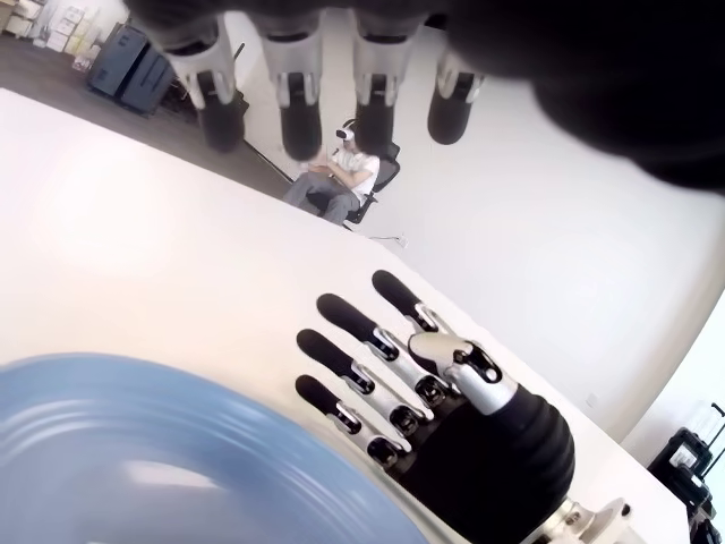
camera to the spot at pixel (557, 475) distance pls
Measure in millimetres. about 210 mm
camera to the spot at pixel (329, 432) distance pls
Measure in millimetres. about 298 mm
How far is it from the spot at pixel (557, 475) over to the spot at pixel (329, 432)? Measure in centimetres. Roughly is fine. about 15 cm
